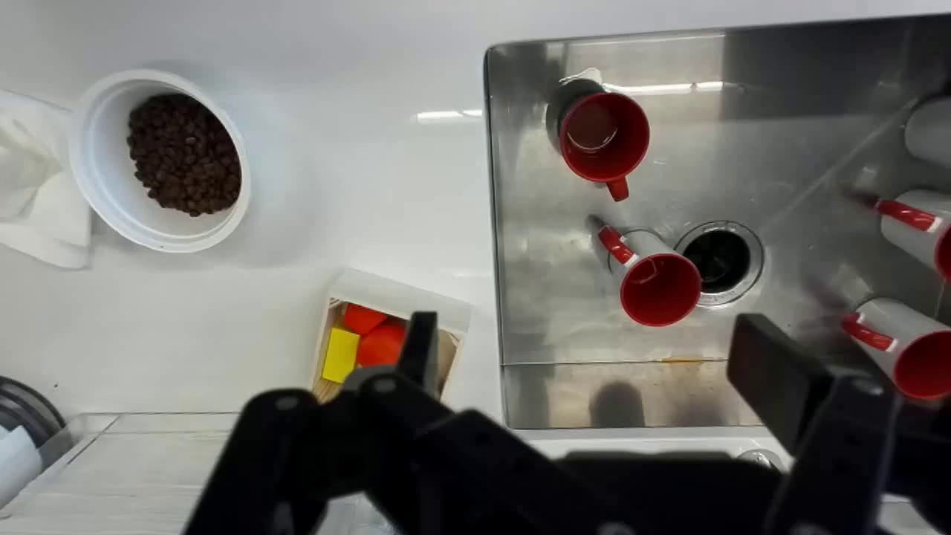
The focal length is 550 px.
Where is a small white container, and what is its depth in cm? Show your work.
Pixel: (163, 229)
Opposite edges: (160, 70), (160, 250)
Size in pixels = 250 - 70 = 180 px
Real size ≈ 15.4 cm
Distance = focal length · real size / size in pixels = 550 · 15.4 / 180 = 47.1 cm
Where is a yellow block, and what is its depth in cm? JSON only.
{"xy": [342, 344], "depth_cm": 53.9}
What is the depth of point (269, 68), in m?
0.478
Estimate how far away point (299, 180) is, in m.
0.513
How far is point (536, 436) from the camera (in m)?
0.602
